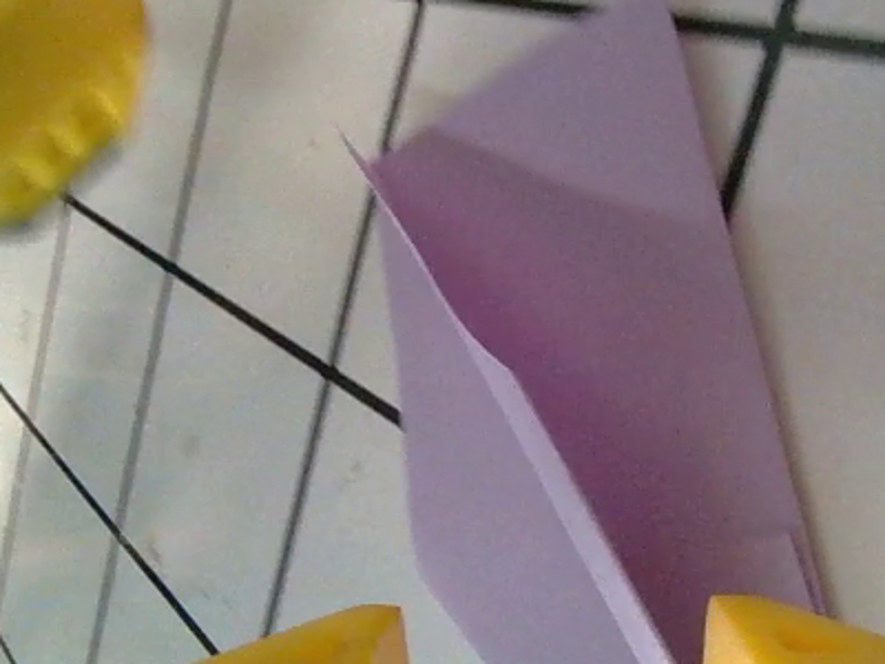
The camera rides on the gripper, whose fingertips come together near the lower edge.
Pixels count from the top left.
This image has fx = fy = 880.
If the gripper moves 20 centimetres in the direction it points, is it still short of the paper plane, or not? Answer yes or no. No.
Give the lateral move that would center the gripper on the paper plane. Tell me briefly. About 0.7 centimetres to the right, I think.
